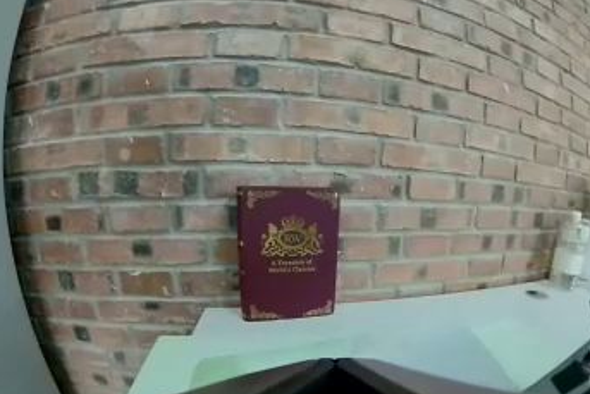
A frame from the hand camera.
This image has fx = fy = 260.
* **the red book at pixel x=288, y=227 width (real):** 0.153 m
